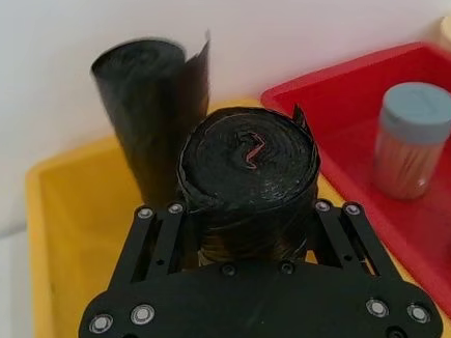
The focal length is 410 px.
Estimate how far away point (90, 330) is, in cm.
10.0
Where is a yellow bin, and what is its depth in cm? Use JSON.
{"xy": [82, 194], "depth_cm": 29.6}
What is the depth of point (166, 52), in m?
0.217
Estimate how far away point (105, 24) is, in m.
0.276
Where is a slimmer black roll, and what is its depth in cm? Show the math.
Position in the image: (248, 168)
Endpoints: (179, 185), (316, 185)
Size in pixels = 316 − 179 = 137 px
Physical size ≈ 4.7 cm
Depth = focal length × physical size ÷ size in pixels = 410 × 4.7 ÷ 137 = 14.1 cm
